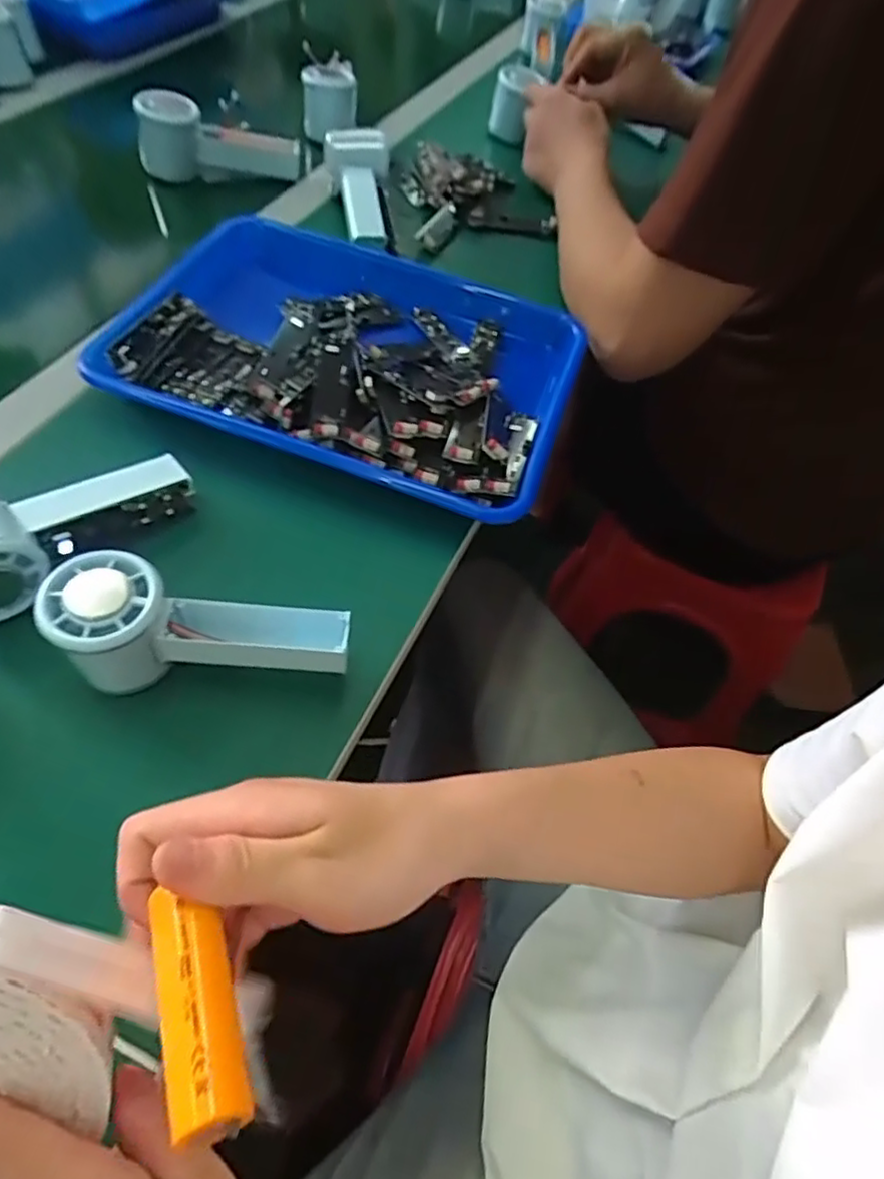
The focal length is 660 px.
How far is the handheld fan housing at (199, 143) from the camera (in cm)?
66.5
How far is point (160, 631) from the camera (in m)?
0.33
